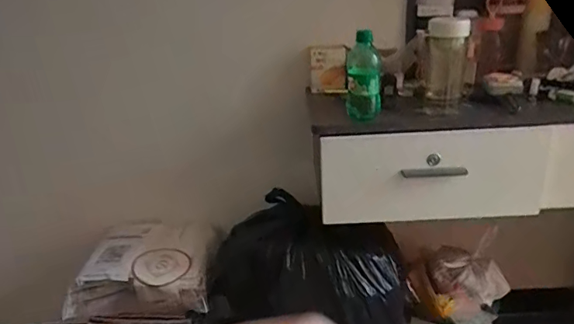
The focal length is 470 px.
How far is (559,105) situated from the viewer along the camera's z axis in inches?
37.00

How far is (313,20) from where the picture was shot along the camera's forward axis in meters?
0.982

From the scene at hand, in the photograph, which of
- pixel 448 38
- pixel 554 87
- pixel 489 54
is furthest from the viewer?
pixel 489 54

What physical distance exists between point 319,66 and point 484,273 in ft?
2.092

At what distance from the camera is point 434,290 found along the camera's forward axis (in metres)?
1.190

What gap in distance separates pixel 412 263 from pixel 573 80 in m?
0.596

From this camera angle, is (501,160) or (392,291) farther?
(392,291)

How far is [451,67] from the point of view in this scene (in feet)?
2.910

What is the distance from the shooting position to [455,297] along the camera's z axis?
1.107 metres

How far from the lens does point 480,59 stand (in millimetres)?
1098

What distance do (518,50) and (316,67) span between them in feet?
1.582

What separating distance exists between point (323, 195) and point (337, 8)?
1.318ft

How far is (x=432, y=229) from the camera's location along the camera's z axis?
1.234 m

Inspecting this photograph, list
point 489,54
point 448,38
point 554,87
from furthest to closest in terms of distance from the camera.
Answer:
point 489,54
point 554,87
point 448,38

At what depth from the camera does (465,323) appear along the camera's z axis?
42.42 inches

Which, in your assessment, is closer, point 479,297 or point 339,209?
point 339,209

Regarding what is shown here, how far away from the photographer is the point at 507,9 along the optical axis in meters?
1.069

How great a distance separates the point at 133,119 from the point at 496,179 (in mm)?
772

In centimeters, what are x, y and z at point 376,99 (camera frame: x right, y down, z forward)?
(16.9, -11.9, 88.2)

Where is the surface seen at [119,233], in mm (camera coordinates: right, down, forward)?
(-424, 180, 1178)

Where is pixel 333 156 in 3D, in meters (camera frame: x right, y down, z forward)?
(0.088, -0.010, 0.892)

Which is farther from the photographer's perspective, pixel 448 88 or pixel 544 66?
pixel 544 66

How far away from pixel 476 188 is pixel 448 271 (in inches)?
14.40
